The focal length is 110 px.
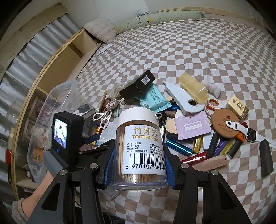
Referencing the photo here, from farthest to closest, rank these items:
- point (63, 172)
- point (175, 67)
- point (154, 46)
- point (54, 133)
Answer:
1. point (154, 46)
2. point (175, 67)
3. point (54, 133)
4. point (63, 172)

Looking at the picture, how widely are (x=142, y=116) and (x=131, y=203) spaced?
0.919ft

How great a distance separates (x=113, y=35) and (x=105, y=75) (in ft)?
2.031

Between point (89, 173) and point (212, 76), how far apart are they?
1.441ft

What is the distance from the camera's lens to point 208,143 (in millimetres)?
228

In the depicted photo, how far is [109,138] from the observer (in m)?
0.356

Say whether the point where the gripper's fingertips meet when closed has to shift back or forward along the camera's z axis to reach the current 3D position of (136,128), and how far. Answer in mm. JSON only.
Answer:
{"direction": "back", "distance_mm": 30}

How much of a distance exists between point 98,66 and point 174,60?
522 millimetres

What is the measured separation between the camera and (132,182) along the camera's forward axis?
0.070 meters

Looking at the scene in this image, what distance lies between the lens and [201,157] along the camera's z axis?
0.736 ft

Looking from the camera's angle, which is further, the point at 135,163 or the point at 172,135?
the point at 172,135

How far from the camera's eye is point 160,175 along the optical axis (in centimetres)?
7.6

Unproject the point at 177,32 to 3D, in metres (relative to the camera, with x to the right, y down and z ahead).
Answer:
(0.255, -0.574, 0.505)

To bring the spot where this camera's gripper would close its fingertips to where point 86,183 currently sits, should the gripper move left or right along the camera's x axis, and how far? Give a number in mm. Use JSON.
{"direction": "left", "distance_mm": 37}

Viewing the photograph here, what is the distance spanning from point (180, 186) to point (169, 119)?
10.52 inches

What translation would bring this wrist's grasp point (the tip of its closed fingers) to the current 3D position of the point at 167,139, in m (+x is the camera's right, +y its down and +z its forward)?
(0.079, 0.024, 0.165)

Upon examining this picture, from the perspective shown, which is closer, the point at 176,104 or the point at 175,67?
the point at 176,104

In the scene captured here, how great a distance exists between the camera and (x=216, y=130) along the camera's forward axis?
0.214 metres

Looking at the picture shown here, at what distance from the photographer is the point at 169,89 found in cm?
33.0

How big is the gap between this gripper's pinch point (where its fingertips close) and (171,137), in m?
0.178

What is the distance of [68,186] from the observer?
2.13 inches

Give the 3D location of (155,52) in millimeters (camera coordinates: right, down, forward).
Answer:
(90, -353, 487)

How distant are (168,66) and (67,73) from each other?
0.970 m

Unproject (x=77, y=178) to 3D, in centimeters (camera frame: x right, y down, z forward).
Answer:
(-4.9, 4.7, 6.5)

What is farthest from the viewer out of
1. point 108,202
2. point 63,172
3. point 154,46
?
point 154,46

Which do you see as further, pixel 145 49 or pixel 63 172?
pixel 145 49

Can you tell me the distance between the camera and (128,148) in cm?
8.8
